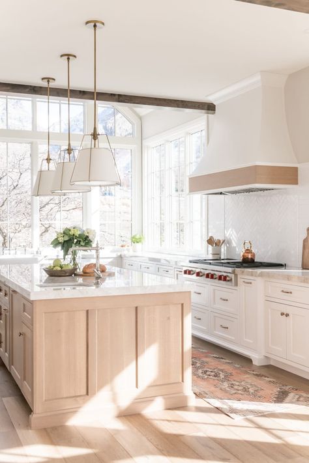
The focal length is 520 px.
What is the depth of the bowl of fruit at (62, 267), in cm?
438.3
